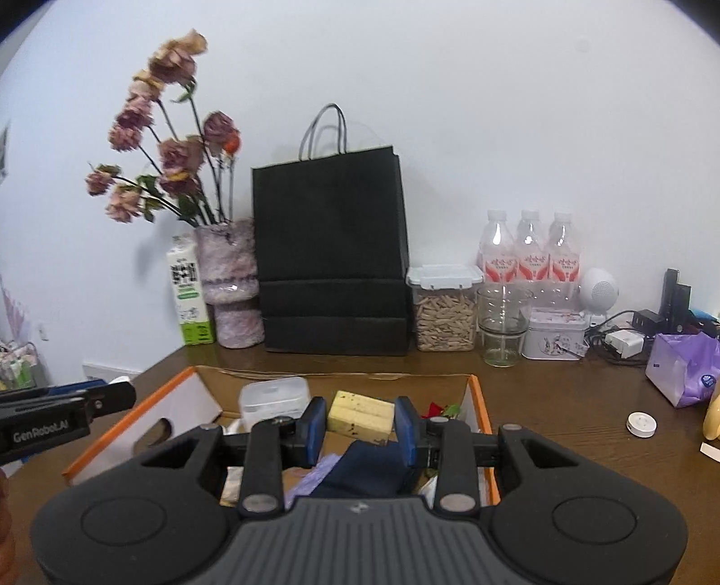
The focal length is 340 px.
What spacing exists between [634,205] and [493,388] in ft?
1.592

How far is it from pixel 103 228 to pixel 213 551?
3.612 ft

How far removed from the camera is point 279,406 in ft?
0.904

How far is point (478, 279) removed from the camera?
495 mm

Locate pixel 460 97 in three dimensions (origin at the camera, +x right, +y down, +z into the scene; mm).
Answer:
(182, -364, 523)

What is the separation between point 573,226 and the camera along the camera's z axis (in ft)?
1.707

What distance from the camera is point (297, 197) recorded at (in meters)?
0.534

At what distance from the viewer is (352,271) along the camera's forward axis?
1.752ft

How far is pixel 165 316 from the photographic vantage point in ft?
2.632

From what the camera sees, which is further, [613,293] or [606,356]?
[613,293]

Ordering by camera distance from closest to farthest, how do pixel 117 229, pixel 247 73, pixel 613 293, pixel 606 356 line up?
pixel 606 356 → pixel 613 293 → pixel 247 73 → pixel 117 229

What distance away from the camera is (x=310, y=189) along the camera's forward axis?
0.526 metres

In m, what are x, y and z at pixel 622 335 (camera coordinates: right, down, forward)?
(0.462, 0.063, 0.455)

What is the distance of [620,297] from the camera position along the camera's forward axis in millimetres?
532

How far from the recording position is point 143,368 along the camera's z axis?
882 millimetres

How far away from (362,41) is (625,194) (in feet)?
1.943

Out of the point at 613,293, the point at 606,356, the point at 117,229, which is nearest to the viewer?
the point at 606,356

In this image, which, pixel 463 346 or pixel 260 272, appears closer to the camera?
pixel 463 346

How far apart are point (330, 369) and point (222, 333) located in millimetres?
260

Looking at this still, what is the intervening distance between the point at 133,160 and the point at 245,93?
383 mm

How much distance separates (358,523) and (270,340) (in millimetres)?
575

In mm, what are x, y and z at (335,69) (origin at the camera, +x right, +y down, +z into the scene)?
(-48, -444, 556)

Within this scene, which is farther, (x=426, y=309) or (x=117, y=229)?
(x=117, y=229)
